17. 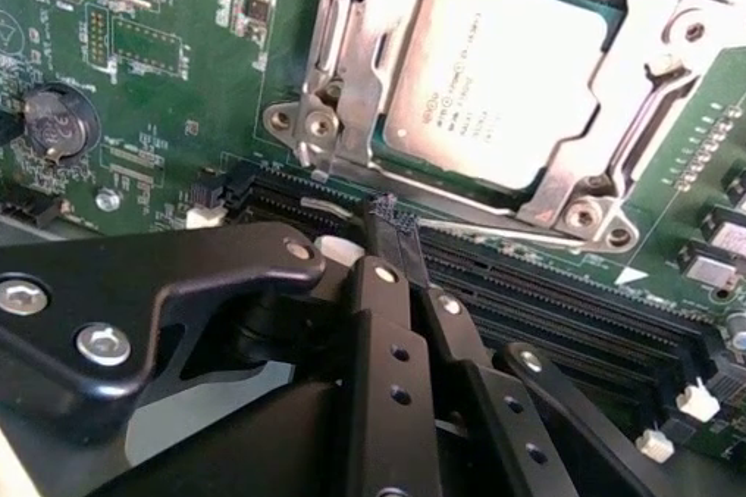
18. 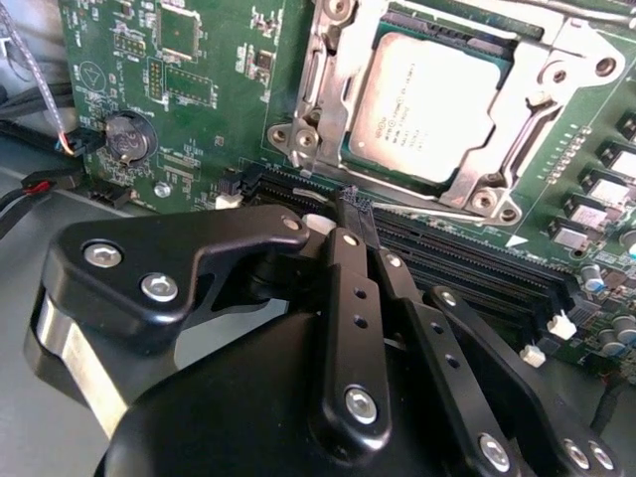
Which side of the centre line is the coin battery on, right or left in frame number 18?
left

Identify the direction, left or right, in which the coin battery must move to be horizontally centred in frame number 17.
right

